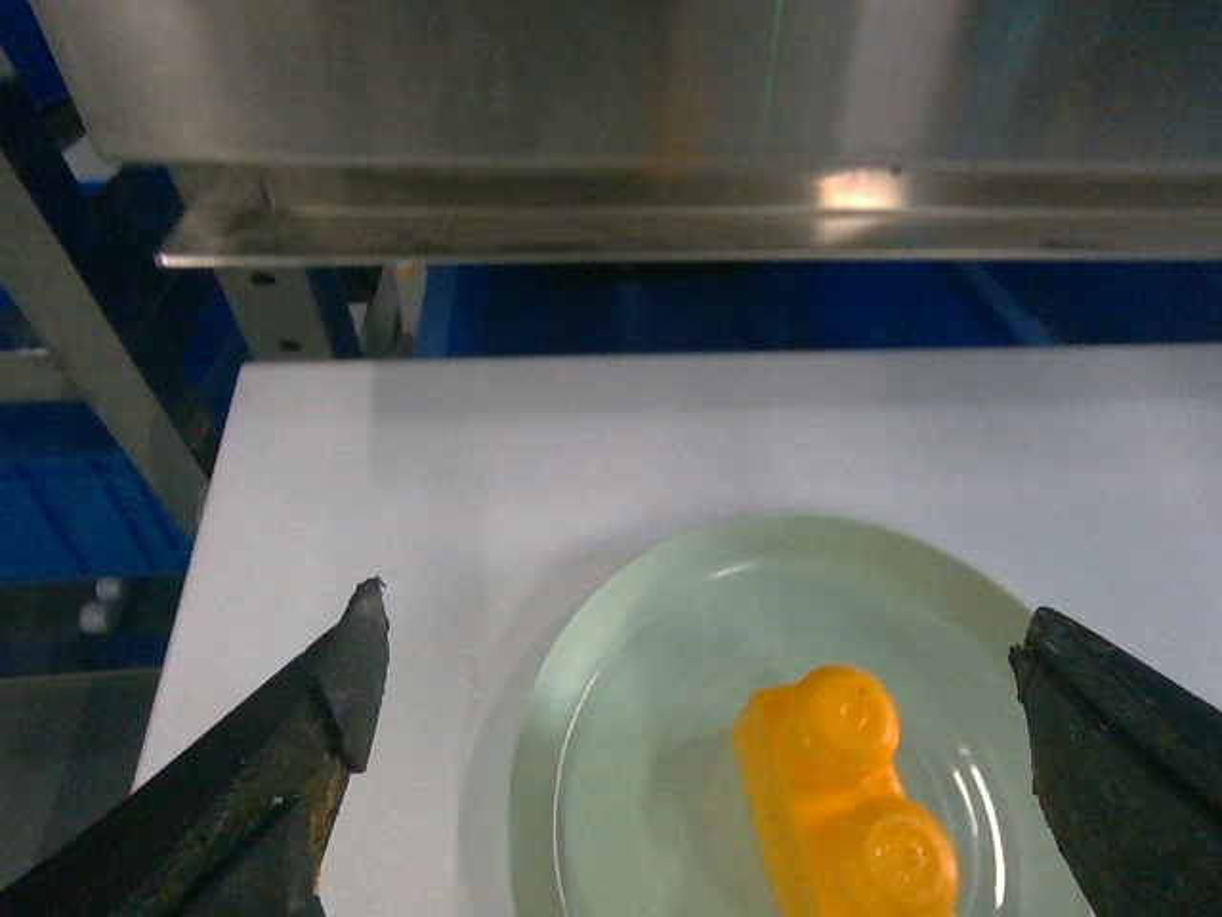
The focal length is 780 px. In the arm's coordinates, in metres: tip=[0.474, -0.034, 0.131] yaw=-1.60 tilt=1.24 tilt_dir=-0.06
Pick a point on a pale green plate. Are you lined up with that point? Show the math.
Pale green plate: at (631, 822)
Where the gripper would land if lowered straight down: (635, 894)
Gap right in the picture ~ -0.001 m
Gap up in the picture ~ 0.019 m
Picture right, in the arm's axes = (cos(yaw), sin(yaw)) = (cos(-1.60), sin(-1.60)) = (-0.029, -1.000)
Picture up, in the arm's axes = (-sin(yaw), cos(yaw)) = (1.000, -0.029)
Move = gap right * picture right + gap up * picture up = -0.001 * (-0.029, -1.000) + 0.019 * (1.000, -0.029) = (0.019, 0.000) m
Goal = tip + move = (0.474, -0.034) + (0.019, 0.000) = (0.493, -0.034) m
Distance to move = sqrt(0.019**2 + 0.000**2) = 0.019 m
Lined up (within 0.02 m)? 0.019 < 0.02, so yes
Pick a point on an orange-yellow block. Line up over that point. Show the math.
Orange-yellow block: at (850, 849)
Where the gripper would land if lowered straight down: (635, 894)
Gap right in the picture ~ 0.044 m
Gap up in the picture ~ -0.002 m
Picture right, in the arm's axes = (cos(yaw), sin(yaw)) = (cos(-1.60), sin(-1.60)) = (-0.029, -1.000)
Picture up, in the arm's axes = (-sin(yaw), cos(yaw)) = (1.000, -0.029)
Move = gap right * picture right + gap up * picture up = 0.044 * (-0.029, -1.000) + (-0.002) * (1.000, -0.029) = (-0.003, -0.044) m
Goal = tip + move = (0.474, -0.034) + (-0.003, -0.044) = (0.471, -0.078) m
Distance to move = sqrt((-0.003)**2 + (-0.044)**2) = 0.044 m
Already lined up (within 0.02 m)? 0.044 >= 0.02, so no
